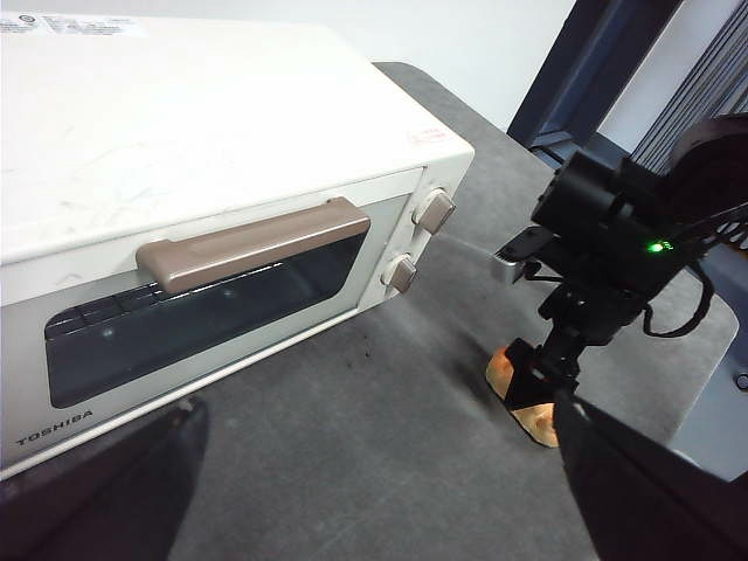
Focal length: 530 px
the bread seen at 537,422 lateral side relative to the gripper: Right
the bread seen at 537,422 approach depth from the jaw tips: 313 mm
